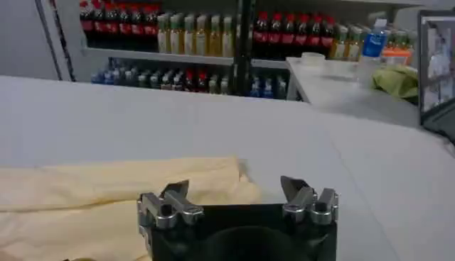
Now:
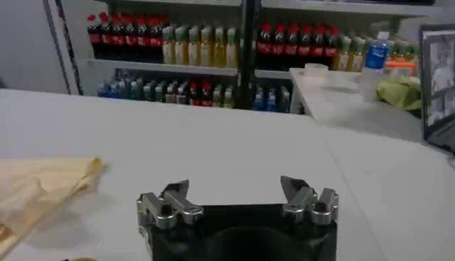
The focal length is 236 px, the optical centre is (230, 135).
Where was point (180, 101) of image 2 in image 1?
[175, 89]
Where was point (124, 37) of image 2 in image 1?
[117, 25]
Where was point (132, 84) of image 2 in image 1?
[127, 73]
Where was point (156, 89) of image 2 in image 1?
[151, 78]
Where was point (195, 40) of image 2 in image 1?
[191, 28]
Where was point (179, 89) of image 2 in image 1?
[175, 79]
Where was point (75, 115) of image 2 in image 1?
[70, 101]
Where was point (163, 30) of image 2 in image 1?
[158, 17]
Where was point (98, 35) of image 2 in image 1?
[91, 22]
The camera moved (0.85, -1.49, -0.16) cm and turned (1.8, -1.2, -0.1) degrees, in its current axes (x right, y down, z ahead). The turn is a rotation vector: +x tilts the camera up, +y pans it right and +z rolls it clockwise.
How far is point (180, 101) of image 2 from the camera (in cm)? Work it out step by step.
In image 1: (175, 89)
Lens distortion: small
With the camera's turn undone = (175, 89) rotated by (-1.8, 1.2, 0.1) degrees = (181, 97)
Disparity in y = 97 - 101 = -4 px, too small to triangulate
Depth by eye ≈ 142.9 cm
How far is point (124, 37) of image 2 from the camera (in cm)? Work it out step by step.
In image 1: (117, 25)
Lens distortion: small
With the camera's turn undone = (117, 25) rotated by (-1.8, 1.2, 0.1) degrees = (125, 35)
Disparity in y = 35 - 37 = -2 px, too small to triangulate
Depth by eye ≈ 131.6 cm
